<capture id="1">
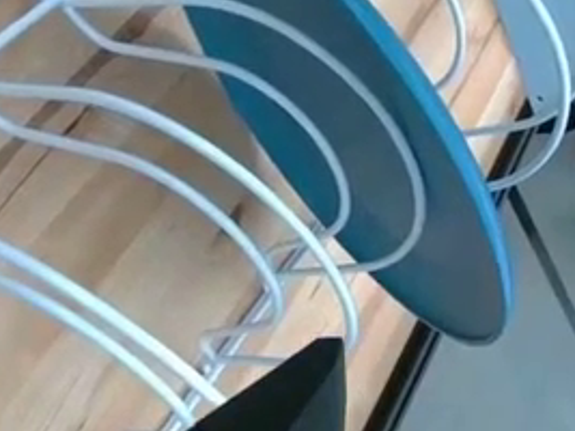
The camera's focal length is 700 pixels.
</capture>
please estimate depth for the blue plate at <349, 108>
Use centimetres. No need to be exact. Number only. 30
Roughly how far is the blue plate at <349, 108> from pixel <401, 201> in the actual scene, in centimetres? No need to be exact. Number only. 5
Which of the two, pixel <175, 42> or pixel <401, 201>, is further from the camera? pixel <175, 42>
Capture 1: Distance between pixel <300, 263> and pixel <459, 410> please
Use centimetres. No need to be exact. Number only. 189
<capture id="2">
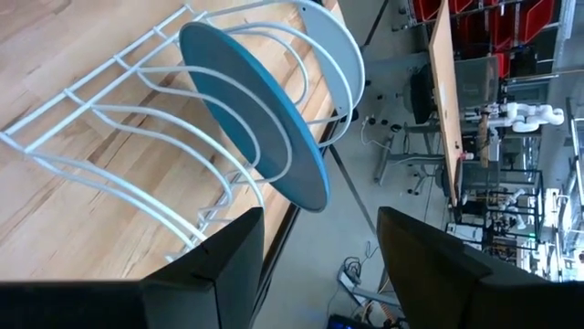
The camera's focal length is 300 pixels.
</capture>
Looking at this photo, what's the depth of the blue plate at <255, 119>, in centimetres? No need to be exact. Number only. 31
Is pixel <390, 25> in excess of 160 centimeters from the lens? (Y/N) Y.
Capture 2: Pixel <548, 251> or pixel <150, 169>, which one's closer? pixel <150, 169>
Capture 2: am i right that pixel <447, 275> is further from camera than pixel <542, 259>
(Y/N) N.
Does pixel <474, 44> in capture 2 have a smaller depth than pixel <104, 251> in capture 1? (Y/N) N.
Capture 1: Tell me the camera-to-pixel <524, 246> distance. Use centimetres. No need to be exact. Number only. 246
